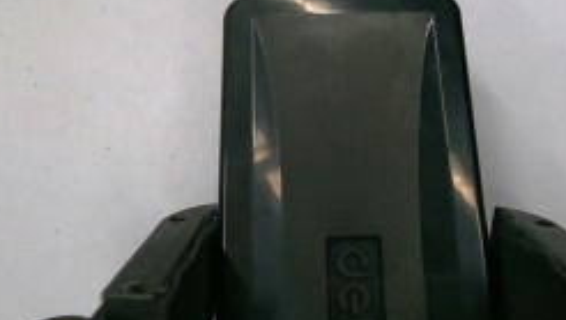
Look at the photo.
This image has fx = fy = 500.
depth reading for point (302, 288)	3.0 inches
point (468, 100) depth estimate	3.3 inches
relative depth point (72, 93) wrt point (436, 35)	1.7 inches
